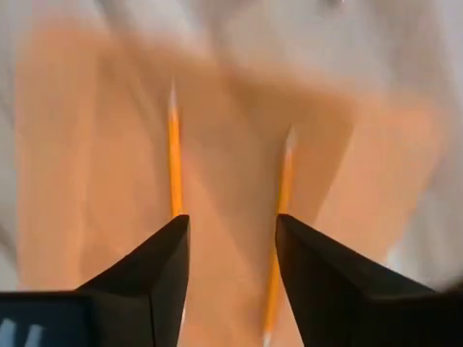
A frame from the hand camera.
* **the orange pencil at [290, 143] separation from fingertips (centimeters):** 10.8
